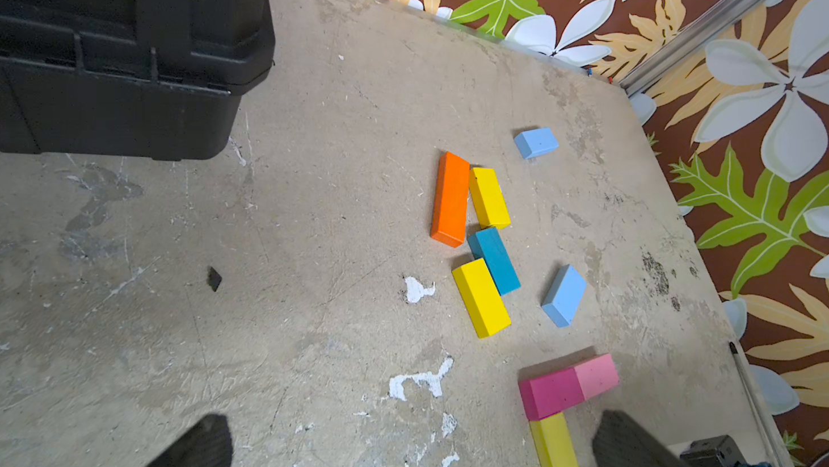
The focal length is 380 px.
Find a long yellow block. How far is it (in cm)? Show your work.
Position in the image: (489, 202)
Opposite edges: (479, 168), (497, 228)
Apparent size = sqrt((497 - 479)^2 + (228 - 168)^2) = 63 px
Physical size: about 6.1 cm
Depth = focal length * physical size / apparent size = 380 * 6.1 / 63 = 36.8 cm
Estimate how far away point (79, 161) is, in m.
0.23
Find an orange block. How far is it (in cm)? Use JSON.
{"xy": [451, 190], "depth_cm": 36.5}
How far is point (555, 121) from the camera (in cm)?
54.6
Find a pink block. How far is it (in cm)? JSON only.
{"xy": [550, 393], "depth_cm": 32.9}
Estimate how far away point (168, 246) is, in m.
0.24
